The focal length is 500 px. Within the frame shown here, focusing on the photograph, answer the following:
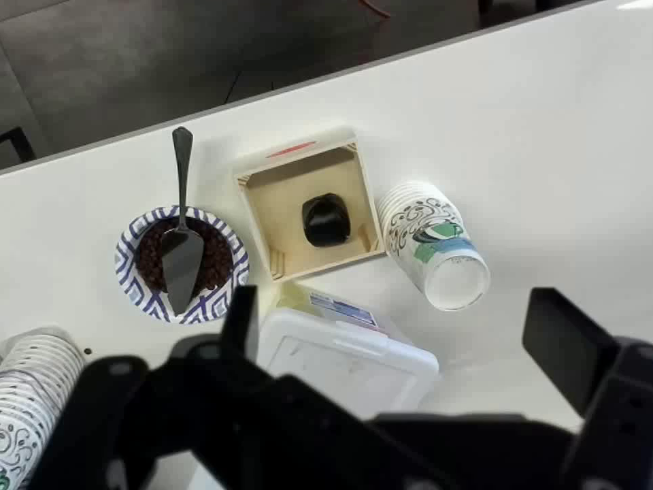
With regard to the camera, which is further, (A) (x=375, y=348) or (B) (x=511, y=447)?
(A) (x=375, y=348)

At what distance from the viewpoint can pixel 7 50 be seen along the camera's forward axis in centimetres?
126.8

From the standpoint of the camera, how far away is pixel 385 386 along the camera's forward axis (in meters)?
0.547

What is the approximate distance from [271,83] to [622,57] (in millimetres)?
951

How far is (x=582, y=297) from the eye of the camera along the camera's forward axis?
2.192ft

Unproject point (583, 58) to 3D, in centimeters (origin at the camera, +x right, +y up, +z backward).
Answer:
(26.9, 19.5, -54.3)

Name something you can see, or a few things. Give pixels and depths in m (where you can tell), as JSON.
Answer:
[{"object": "bowl", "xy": [127, 271], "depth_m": 0.551}, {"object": "light wooden box", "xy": [292, 190], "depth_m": 0.563}, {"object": "cake slicer", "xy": [183, 268], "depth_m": 0.554}, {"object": "lidded clear bin", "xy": [347, 361]}]

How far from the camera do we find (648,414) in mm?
91

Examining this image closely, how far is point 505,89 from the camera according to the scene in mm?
547

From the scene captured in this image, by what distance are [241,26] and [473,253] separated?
106.9 centimetres

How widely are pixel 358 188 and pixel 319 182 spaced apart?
0.150ft

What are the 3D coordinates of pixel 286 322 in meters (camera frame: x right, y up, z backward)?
(-0.041, -0.078, -0.498)

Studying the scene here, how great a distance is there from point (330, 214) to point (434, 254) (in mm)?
135

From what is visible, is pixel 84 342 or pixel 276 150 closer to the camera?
pixel 276 150

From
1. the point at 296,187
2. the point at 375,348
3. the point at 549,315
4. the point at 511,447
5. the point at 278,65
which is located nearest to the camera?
the point at 511,447

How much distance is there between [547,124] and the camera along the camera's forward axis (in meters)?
0.568

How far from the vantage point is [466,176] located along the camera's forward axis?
1.914 feet

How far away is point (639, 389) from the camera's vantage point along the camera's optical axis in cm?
9.8
